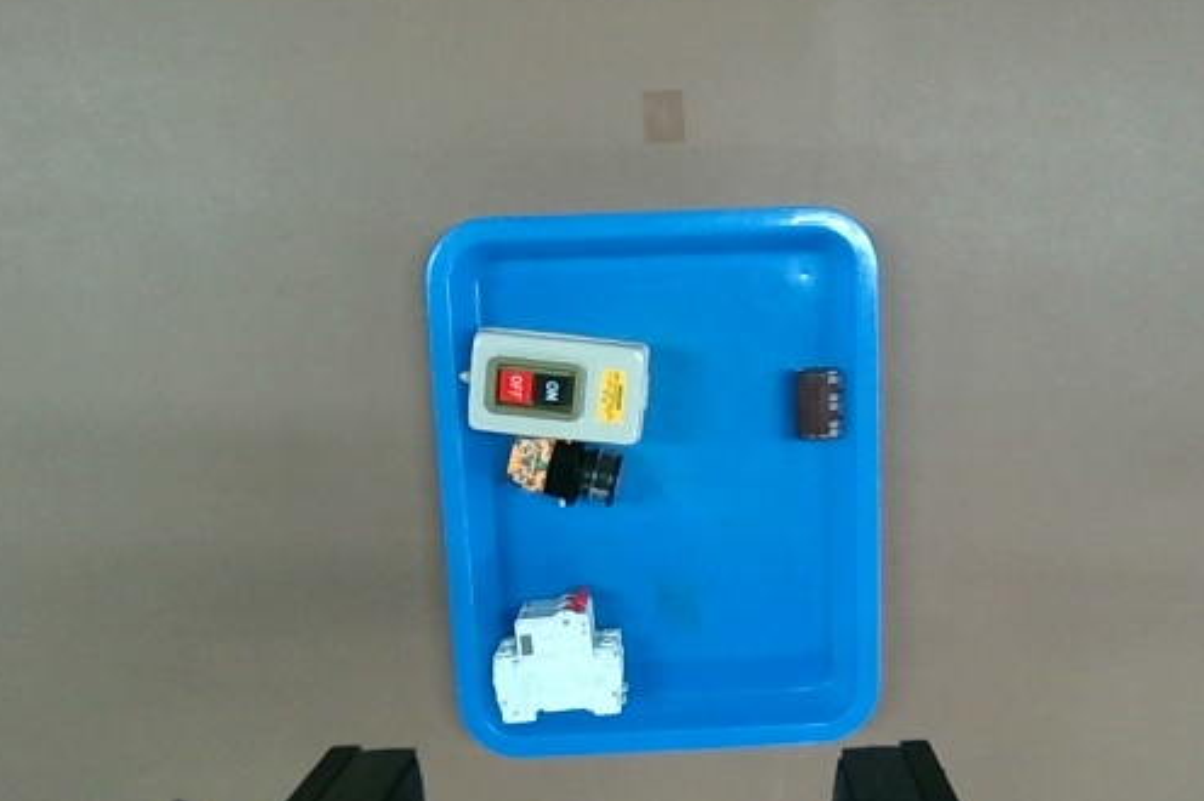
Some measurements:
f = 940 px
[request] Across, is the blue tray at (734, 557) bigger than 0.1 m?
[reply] yes
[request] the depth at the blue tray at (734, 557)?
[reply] 0.605 m
